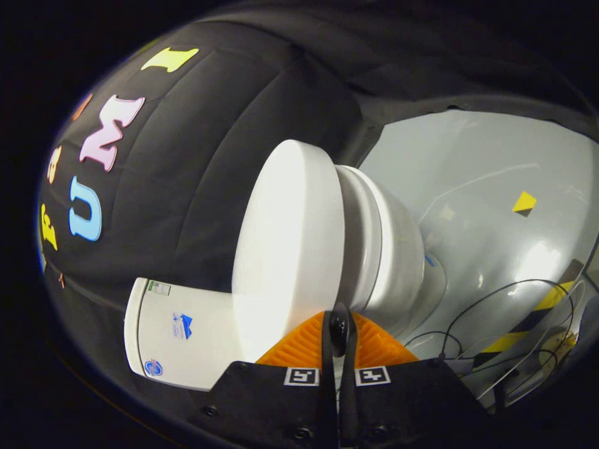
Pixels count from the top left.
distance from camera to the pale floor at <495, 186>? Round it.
32 centimeters, roughly.
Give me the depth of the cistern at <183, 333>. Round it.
Close to 33 centimeters.
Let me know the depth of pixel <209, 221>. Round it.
79 centimeters, roughly.
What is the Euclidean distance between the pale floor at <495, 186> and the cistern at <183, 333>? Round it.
Close to 82 centimeters.
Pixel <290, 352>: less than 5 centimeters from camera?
no
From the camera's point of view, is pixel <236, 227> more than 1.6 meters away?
no
